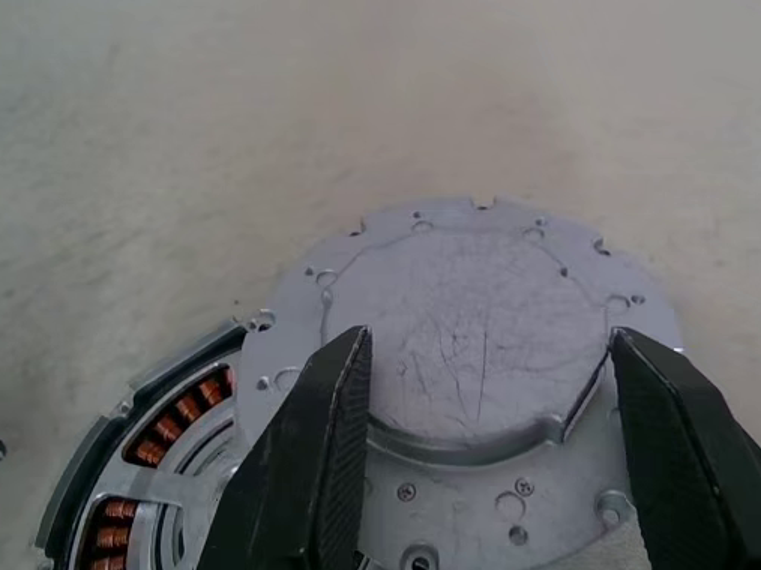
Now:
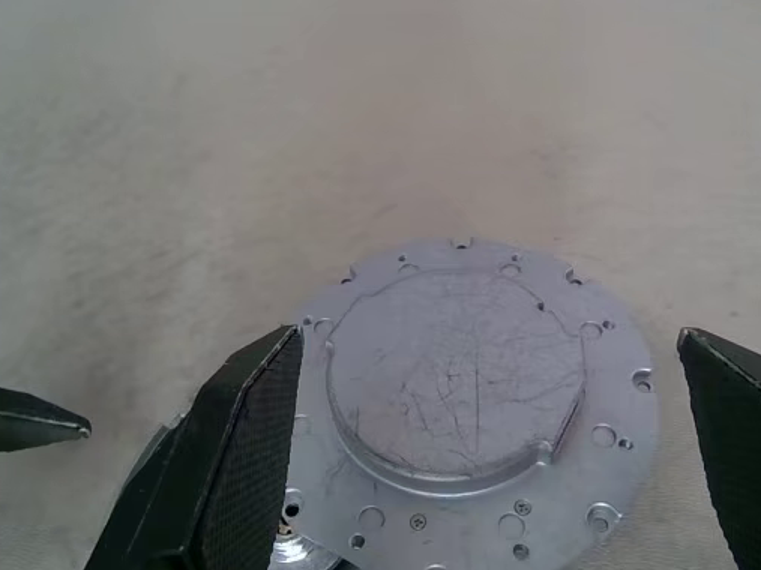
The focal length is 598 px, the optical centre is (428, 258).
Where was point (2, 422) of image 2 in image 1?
out of view
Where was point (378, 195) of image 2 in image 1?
[336, 159]
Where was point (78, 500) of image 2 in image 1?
[13, 510]
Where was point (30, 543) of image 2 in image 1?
out of view
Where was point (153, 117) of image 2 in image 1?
[85, 90]
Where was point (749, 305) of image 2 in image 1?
[737, 251]
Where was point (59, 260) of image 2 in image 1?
out of view
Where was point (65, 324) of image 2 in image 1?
out of view
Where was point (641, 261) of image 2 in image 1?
[620, 213]
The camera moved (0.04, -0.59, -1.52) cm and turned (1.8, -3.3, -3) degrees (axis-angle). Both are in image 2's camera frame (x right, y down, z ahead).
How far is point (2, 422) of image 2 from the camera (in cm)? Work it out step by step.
In image 1: out of view, so can't triangulate
Depth ~ 15.0 cm
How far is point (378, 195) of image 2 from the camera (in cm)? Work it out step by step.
In image 1: (336, 159)
Lens distortion: small
With the camera's turn undone = (336, 159) rotated by (-1.8, 3.3, 3) degrees = (376, 175)
Disparity in y = 175 - 195 = -20 px
Pixels from centre = 175 - 258 = -83 px
Depth = (focal length * move down - pixels from centre * move ahead) / disparity = (598 * (-0.59) - (-83) * (-1.52)) / (-20) = (-352.82 - 126.16) / (-20) = -478.98 / (-20) = 23.9 cm
